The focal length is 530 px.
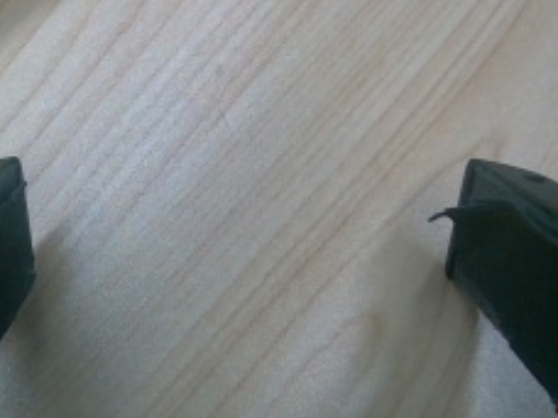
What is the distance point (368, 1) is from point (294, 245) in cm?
6.7

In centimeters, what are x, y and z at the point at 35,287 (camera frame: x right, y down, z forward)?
(-4.5, 1.5, 9.4)

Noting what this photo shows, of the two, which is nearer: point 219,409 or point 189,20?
point 219,409

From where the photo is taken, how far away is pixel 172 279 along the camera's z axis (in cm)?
9.9

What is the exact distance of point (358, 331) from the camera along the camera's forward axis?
10.0 centimetres

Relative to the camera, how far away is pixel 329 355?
0.10 metres

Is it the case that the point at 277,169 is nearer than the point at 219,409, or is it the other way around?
the point at 219,409

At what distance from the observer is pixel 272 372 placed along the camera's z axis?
95mm

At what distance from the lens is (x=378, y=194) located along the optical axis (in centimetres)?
11.2

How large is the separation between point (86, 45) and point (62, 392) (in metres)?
0.08

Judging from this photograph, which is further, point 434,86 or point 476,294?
point 434,86

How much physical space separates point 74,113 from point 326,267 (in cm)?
6.2

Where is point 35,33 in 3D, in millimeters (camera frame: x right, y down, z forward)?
(-57, -41, 117)

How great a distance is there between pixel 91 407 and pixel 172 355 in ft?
0.05

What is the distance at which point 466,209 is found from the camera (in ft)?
0.29

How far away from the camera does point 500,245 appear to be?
8.1 centimetres

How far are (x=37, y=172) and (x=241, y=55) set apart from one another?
5.3 centimetres

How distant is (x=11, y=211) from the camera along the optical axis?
7.8cm

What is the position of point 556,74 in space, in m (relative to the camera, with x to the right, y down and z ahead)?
(0.063, -0.031, 0.131)

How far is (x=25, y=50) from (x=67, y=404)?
0.08 meters

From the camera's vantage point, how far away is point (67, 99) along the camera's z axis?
11.1 centimetres
